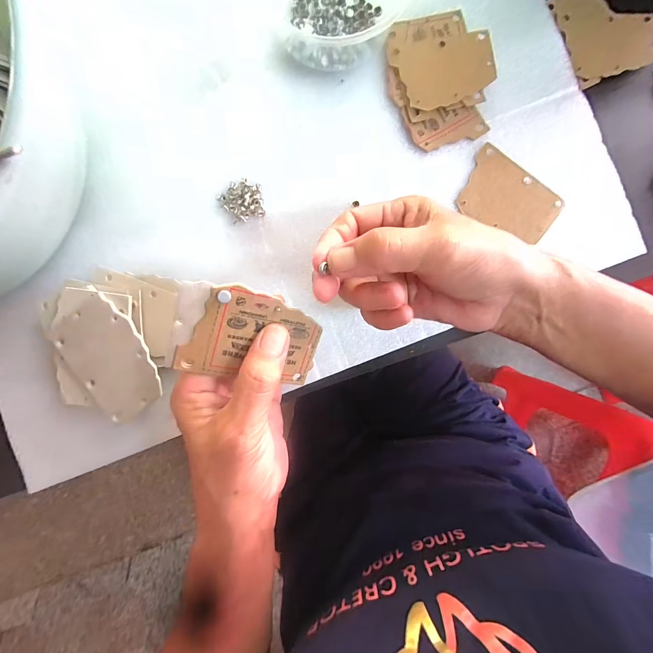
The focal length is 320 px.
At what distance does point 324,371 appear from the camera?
0.245m

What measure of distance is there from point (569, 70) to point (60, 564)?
158.2 centimetres

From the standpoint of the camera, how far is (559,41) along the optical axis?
0.253 m

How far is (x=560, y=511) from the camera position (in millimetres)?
280

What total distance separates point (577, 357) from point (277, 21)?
325 mm

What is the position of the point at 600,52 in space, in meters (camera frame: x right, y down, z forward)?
(0.224, -0.223, 0.258)

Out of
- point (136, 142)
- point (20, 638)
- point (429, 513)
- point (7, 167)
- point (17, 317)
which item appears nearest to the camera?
point (7, 167)

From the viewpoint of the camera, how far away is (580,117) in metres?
0.250

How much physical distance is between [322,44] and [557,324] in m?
0.263

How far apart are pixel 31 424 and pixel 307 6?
39.5 cm

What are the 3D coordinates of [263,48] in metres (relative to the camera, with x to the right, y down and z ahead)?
(-0.048, -0.210, 0.238)

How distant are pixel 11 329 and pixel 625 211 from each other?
0.485 metres

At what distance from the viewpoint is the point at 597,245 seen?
0.797 ft

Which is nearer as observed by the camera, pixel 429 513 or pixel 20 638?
pixel 429 513

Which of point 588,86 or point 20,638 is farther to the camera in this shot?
point 20,638

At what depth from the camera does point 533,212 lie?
0.245 metres

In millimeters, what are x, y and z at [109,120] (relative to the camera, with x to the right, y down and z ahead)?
(-139, -132, 202)

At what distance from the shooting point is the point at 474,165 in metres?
0.248

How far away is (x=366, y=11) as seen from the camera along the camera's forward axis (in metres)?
0.251

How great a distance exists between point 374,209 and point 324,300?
65 mm

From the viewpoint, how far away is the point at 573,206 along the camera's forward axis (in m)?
0.245

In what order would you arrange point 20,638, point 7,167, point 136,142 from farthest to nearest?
point 20,638 > point 136,142 > point 7,167

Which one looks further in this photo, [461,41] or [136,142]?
[461,41]
